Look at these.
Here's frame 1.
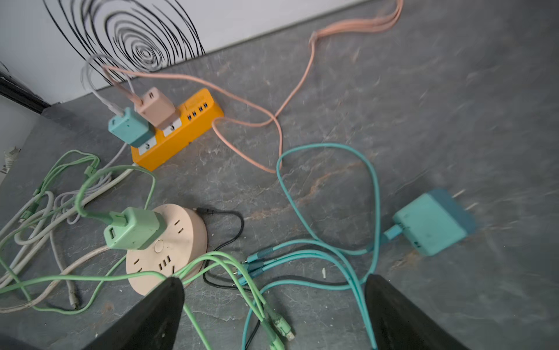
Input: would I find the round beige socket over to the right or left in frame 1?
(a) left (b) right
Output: (a)
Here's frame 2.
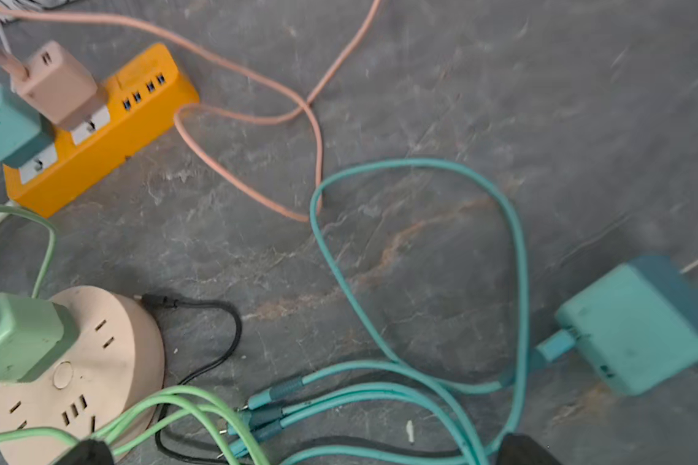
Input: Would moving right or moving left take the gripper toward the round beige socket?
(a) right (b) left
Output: (b)
